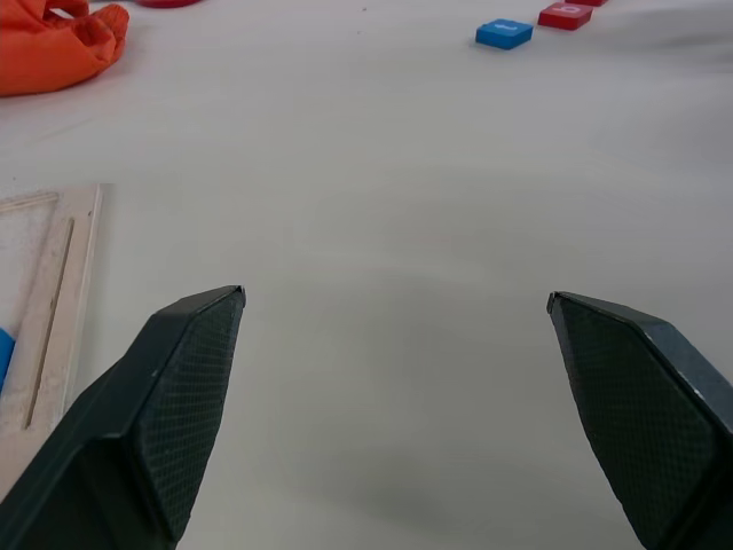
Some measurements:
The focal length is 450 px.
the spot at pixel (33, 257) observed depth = 20.8 centimeters
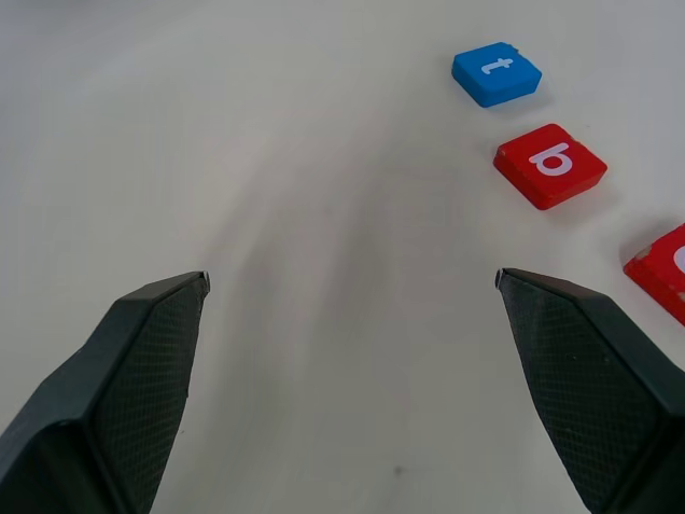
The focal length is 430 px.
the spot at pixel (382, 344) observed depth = 13.9 centimeters
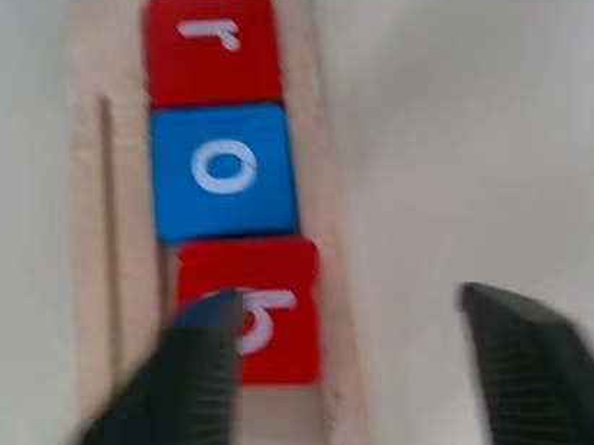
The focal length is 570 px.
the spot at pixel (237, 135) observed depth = 13.5 centimeters
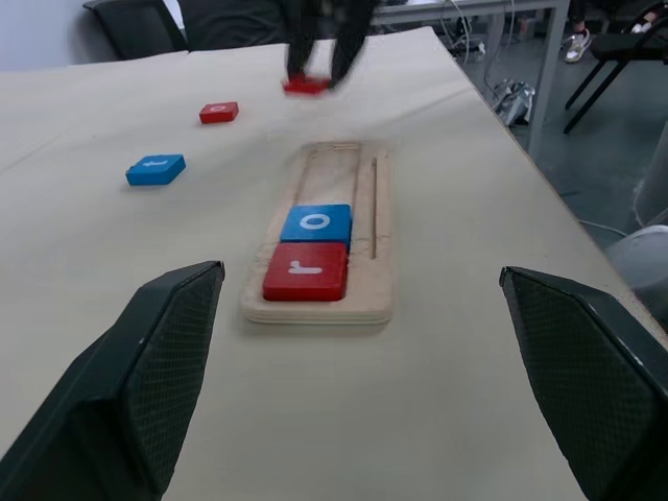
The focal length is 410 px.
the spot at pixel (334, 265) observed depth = 16.5 centimeters
